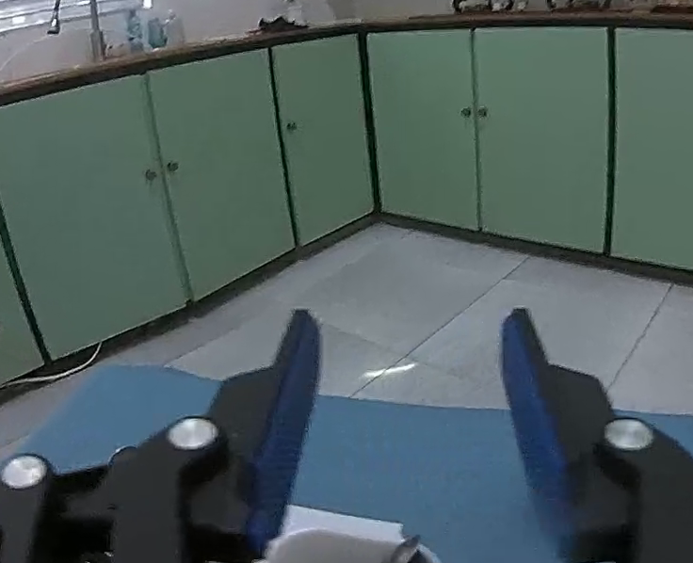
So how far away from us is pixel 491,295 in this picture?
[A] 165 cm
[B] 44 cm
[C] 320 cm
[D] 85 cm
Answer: A
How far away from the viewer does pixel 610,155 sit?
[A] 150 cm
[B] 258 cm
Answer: A
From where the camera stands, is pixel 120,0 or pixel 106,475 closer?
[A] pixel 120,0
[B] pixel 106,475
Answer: B
